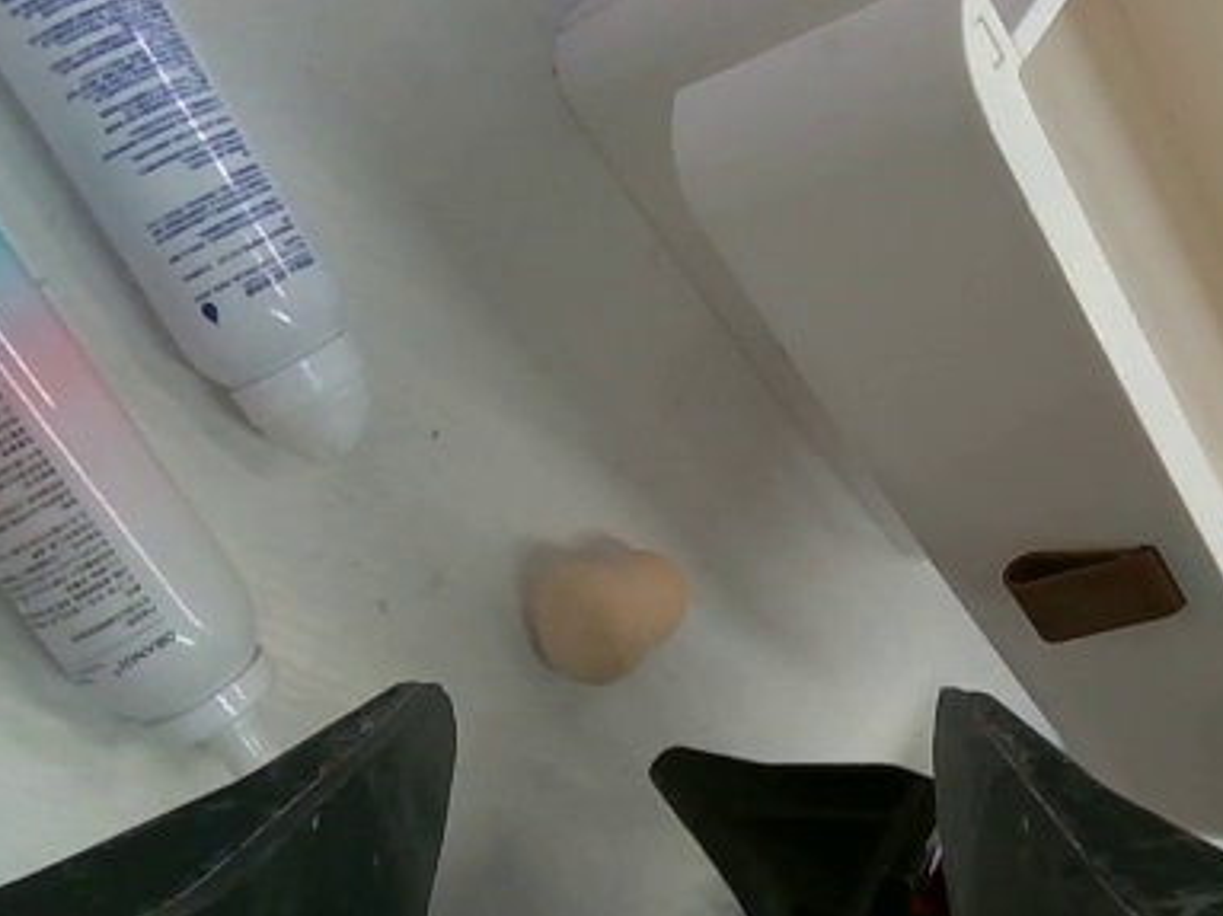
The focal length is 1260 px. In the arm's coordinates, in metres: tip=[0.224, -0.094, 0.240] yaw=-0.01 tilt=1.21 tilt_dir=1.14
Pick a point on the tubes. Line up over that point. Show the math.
Tubes: pixel (119, 81)
Going straight down, the gripper lands at: (31, 721)
Error right in the image ≈ -0.006 m, ignoring height (the point only appears right of the landing spot because of the viewpoint)
Error up in the image ≈ 0.146 m
Image right, in the arm's axes = (cos(yaw), sin(yaw)) = (cos(-0.01), sin(-0.01)) = (1.000, -0.010)
Image up, in the arm's axes = (-sin(yaw), cos(yaw)) = (0.010, 1.000)
Move = error right × image right + error up × image up = -0.006 × (1.000, -0.010) + 0.146 × (0.010, 1.000) = (-0.005, 0.146) m
New position = tip + move = (0.224, -0.094) + (-0.005, 0.146) = (0.219, 0.052) m
Length of the move = √((-0.005)² + 0.146²) = 0.146 m
Lined up already (within 0.02 m)? 0.146 ≥ 0.02, so no
